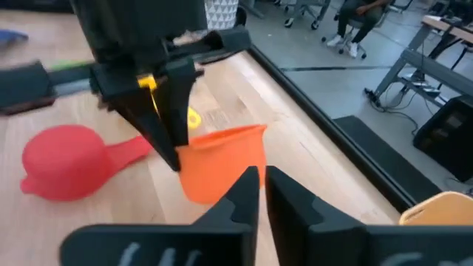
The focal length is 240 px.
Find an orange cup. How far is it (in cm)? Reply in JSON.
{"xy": [220, 152], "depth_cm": 17.8}
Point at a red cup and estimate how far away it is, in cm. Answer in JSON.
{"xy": [71, 163], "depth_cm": 22.5}
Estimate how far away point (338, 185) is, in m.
0.34
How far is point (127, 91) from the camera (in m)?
0.15
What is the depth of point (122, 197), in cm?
25.5
